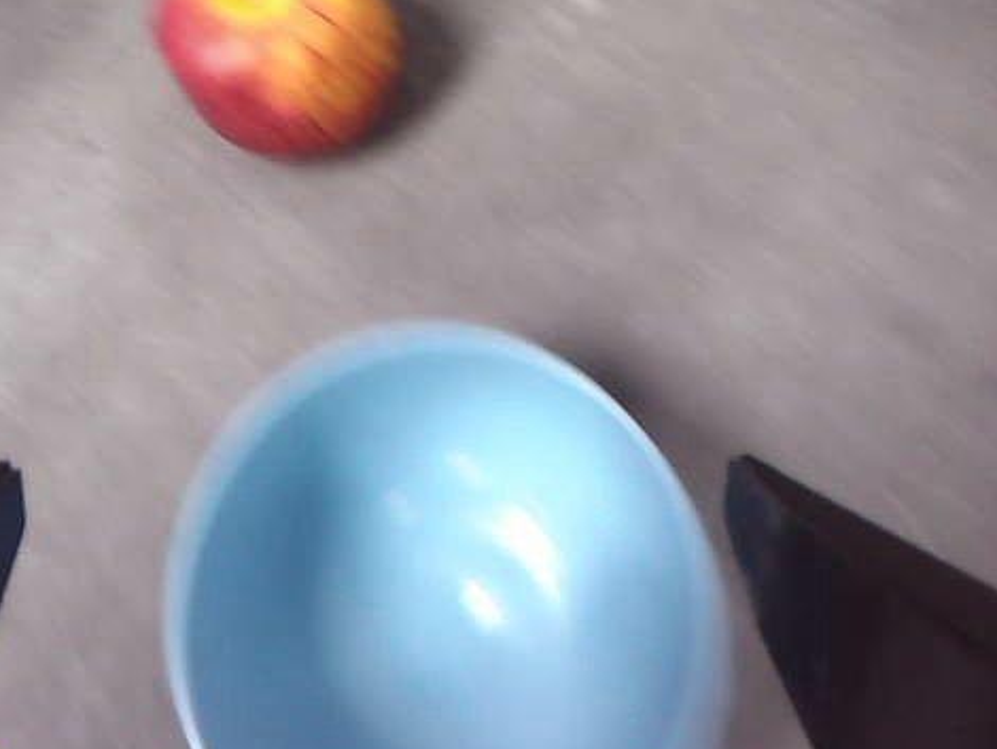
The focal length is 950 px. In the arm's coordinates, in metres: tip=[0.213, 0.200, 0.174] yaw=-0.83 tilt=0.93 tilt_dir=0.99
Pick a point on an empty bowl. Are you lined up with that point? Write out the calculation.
Empty bowl: pixel (446, 563)
Going straight down, the gripper lands at: (552, 648)
Gap right in the picture ≈ -0.026 m
Gap up in the picture ≈ 0.021 m
Picture right, in the arm's axes = (cos(yaw), sin(yaw)) = (cos(-0.83), sin(-0.83)) = (0.675, -0.738)
Picture up, in the arm's axes = (-sin(yaw), cos(yaw)) = (0.738, 0.675)
Move = gap right × picture right + gap up × picture up = -0.026 × (0.675, -0.738) + 0.021 × (0.738, 0.675) = (-0.002, 0.033) m
Target = tip + move = (0.213, 0.200) + (-0.002, 0.033) = (0.211, 0.233) m
Distance to move = √((-0.002)² + 0.033²) = 0.033 m
Lined up (within 0.02 m)? 0.033 ≥ 0.02, so no
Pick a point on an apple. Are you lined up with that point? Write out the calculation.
Apple: pixel (278, 32)
Going straight down, the gripper lands at: (552, 648)
Gap right in the picture ≈ -0.057 m
Gap up in the picture ≈ 0.165 m
Picture right, in the arm's axes = (cos(yaw), sin(yaw)) = (cos(-0.83), sin(-0.83)) = (0.675, -0.738)
Picture up, in the arm's axes = (-sin(yaw), cos(yaw)) = (0.738, 0.675)
Move = gap right × picture right + gap up × picture up = -0.057 × (0.675, -0.738) + 0.165 × (0.738, 0.675) = (0.083, 0.153) m
Target = tip + move = (0.213, 0.200) + (0.083, 0.153) = (0.296, 0.353) m
Distance to move = √(0.083² + 0.153²) = 0.174 m
Lined up (within 0.02 m)? 0.174 ≥ 0.02, so no
